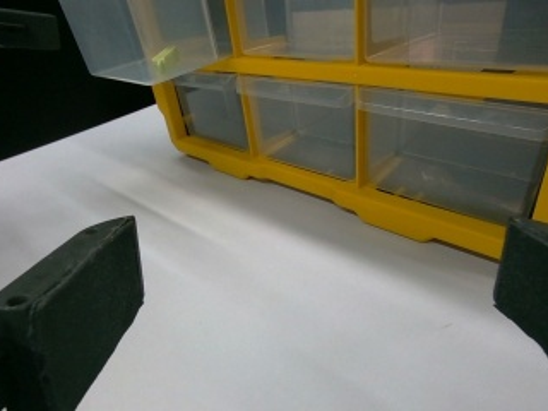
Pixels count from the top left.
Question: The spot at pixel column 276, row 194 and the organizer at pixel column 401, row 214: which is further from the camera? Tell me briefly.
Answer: That's the spot at pixel column 276, row 194.

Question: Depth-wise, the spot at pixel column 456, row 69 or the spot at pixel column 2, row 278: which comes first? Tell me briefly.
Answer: The spot at pixel column 456, row 69, it seems.

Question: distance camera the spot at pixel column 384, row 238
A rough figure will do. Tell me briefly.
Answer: Maybe 276mm.

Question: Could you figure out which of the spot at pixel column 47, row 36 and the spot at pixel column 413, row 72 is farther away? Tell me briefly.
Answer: The spot at pixel column 47, row 36 is further away.

